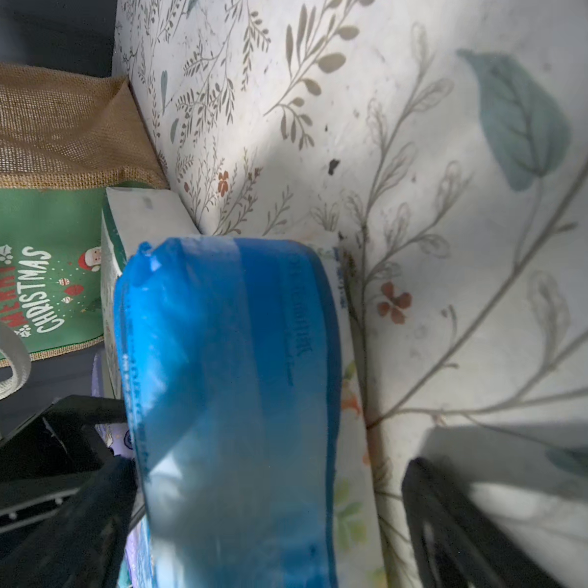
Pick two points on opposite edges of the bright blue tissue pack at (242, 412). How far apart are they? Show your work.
Real size ≈ 5.5 cm
Endpoints: (127, 412), (339, 412)
Size in the image = 339 − 127 = 212 px
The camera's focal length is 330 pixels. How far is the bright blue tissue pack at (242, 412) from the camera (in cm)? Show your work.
Distance from the camera = focal length × real size ÷ size in the image = 330 × 5.5 ÷ 212 = 8.6 cm
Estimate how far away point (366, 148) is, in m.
0.10
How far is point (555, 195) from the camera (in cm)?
6.7
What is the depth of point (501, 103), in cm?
7.3
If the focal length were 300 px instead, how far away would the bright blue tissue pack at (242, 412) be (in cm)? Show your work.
Distance from the camera = focal length × real size ÷ size in the image = 300 × 5.5 ÷ 212 = 7.8 cm
